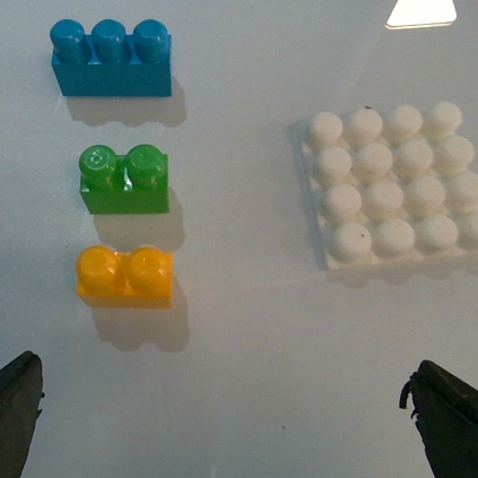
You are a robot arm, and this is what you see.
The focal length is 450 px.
If this photo were printed and then turned round through a half circle, which side would the yellow block near column 112, row 278 be on, left or right?
Answer:
Right.
Scanning upward from the bottom edge of the image, which of the yellow block near column 112, row 278 or the green brick near column 120, row 184 do you hit last?
Answer:
The green brick.
To slide the yellow block near column 112, row 278 toward the centre of the photo, which side of it should you push on, right or left?
Answer:
Left.
To centre the green brick near column 120, row 184 in the next shot, should the wrist yaw left or right?
Answer:
Left.
If the gripper moved sideways into the green brick near column 120, row 184, which side of the gripper, left or right, would lead into the contact, as the camera sees it?
Answer:
Left.
